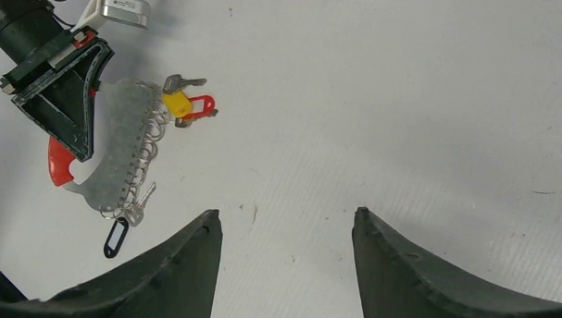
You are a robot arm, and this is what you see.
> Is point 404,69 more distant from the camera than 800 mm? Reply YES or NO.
NO
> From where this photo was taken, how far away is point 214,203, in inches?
Maybe 15.7 in.
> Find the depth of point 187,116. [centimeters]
About 43.1 cm from the camera.
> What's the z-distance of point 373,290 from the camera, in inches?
Estimated at 4.4 in.
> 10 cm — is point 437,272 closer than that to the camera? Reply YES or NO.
YES
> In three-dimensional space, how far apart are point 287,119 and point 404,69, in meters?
My estimate is 0.113 m.
